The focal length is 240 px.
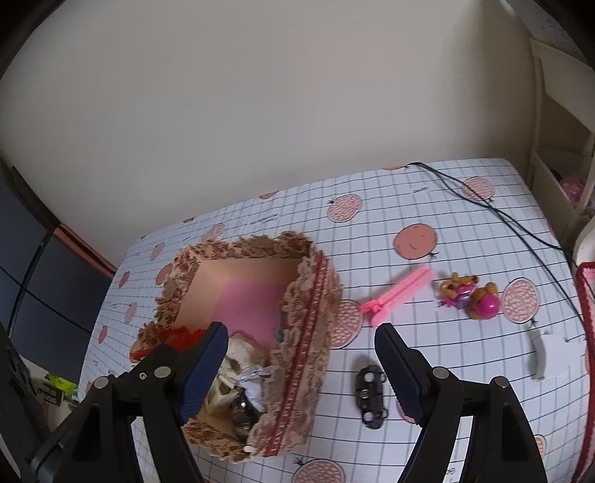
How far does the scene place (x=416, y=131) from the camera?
0.390 meters

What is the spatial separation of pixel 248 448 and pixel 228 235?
17.48 inches

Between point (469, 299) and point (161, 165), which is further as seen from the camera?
point (161, 165)

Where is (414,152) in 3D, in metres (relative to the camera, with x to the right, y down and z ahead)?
(0.244, -0.193, 0.424)

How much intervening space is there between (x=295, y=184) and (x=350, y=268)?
29.4 cm

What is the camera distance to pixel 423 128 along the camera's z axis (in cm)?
37.7

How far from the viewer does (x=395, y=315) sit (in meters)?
0.264

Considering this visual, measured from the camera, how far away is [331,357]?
0.264 metres

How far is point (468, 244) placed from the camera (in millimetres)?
273

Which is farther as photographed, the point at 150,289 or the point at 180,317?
the point at 150,289

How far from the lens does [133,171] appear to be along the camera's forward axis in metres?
0.604

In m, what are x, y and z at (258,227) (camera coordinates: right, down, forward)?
(-0.082, -0.029, 0.485)

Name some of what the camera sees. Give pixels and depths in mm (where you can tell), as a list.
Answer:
- black cable (524,229)
- checked tablecloth (429,206): 343 mm
- black toy car (371,397): 191 mm
- pink clip (398,294): 260 mm

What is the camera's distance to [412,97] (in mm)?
337

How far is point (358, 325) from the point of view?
277 millimetres

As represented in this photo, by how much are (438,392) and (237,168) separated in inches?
22.73

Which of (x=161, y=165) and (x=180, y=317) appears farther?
(x=161, y=165)

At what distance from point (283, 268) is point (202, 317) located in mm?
172
